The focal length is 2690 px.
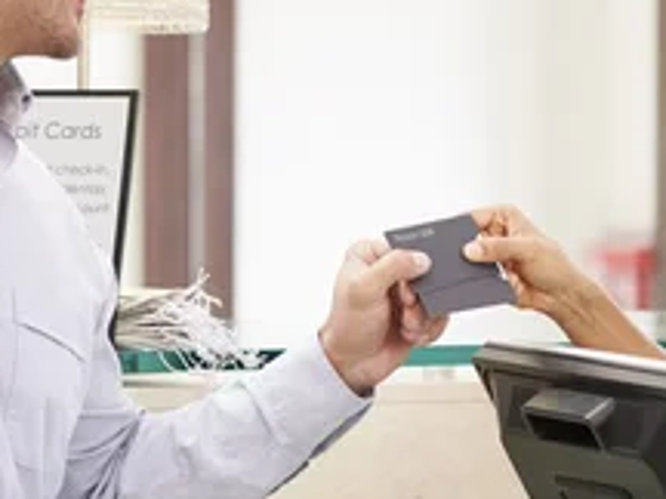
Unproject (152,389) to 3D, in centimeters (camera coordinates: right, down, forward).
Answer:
(-19, 15, 288)

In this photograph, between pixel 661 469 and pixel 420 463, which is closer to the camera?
pixel 661 469

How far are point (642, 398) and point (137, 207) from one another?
10.7ft

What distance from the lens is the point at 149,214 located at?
550 cm

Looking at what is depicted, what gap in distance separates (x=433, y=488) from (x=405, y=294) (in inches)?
14.0

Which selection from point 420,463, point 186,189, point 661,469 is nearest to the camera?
point 661,469

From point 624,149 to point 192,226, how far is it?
0.90 meters

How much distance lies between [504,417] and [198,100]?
2.98m

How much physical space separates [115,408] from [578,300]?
526 mm

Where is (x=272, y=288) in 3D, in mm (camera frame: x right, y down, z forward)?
(-122, 79, 5547)

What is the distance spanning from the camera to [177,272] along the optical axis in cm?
553

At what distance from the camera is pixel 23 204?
2506 millimetres

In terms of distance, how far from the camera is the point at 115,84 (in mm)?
5415

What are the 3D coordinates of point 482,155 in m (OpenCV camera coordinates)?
(0.31, -0.20, 5.66)

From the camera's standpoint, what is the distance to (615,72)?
559 centimetres

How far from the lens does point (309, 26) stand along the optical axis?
217 inches

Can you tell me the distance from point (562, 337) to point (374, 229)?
2.42 metres

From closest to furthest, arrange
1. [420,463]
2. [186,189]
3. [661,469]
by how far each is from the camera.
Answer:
[661,469] → [420,463] → [186,189]

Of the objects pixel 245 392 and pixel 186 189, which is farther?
pixel 186 189

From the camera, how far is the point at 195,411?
104 inches

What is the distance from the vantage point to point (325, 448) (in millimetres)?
2639

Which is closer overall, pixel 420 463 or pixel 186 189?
pixel 420 463

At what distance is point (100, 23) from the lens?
3.25 metres
